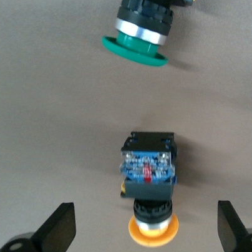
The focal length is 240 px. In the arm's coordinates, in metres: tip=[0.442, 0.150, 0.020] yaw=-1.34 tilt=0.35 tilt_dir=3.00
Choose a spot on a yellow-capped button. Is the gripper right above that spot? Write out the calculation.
Yellow-capped button: pixel (148, 172)
Spot straight below the gripper: (149, 201)
Error right in the picture ~ 0.001 m
Error up in the picture ~ 0.025 m
Picture right, in the arm's axes = (cos(yaw), sin(yaw)) = (cos(-1.34), sin(-1.34)) = (0.229, -0.973)
Picture up, in the arm's axes = (-sin(yaw), cos(yaw)) = (0.973, 0.229)
Move = error right * picture right + error up * picture up = 0.001 * (0.229, -0.973) + 0.025 * (0.973, 0.229) = (0.025, 0.005) m
New position = tip + move = (0.442, 0.150) + (0.025, 0.005) = (0.467, 0.155) m
Length of the move = sqrt(0.025**2 + 0.005**2) = 0.025 m
Lined up (within 0.02 m)? 0.025 >= 0.02, so no
